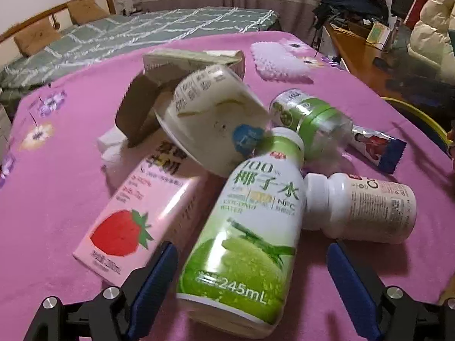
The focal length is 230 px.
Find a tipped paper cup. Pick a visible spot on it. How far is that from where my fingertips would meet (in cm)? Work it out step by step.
Where the fingertips would meet: at (248, 247), depth ≈ 13.1 cm
Tipped paper cup: at (210, 119), depth ≈ 14.2 cm
Ahead = object depth - fingertip depth = 14.2 - 13.1 = 1.1 cm
Right of the fingertips ≈ -2.4 cm
Down from the fingertips ≈ -7.8 cm
Total distance = √(ahead² + right² + down²) = √(1.1² + (-2.4)² + (-7.8)²) = 8.2 cm
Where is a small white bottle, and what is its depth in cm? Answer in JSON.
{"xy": [361, 207], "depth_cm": 13.7}
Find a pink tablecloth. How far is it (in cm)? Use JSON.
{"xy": [62, 202], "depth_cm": 17.1}
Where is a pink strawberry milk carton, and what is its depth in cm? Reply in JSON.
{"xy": [138, 217], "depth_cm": 12.4}
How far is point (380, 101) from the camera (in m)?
0.333
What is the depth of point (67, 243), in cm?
14.6
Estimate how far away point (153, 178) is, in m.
0.144
